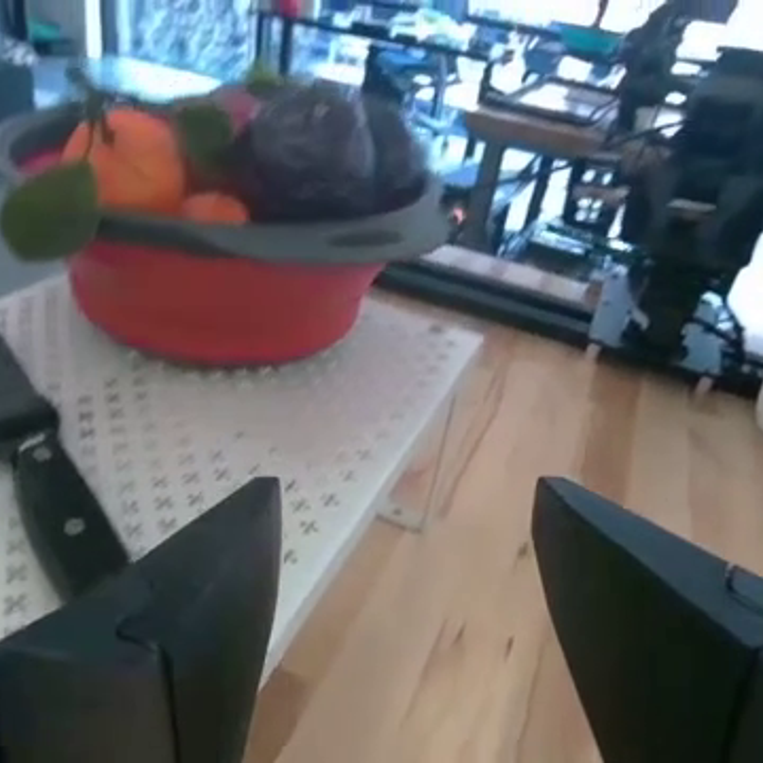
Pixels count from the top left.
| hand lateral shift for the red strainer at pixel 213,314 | 2.7 in left |
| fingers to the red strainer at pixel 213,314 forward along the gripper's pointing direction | 6.7 in |
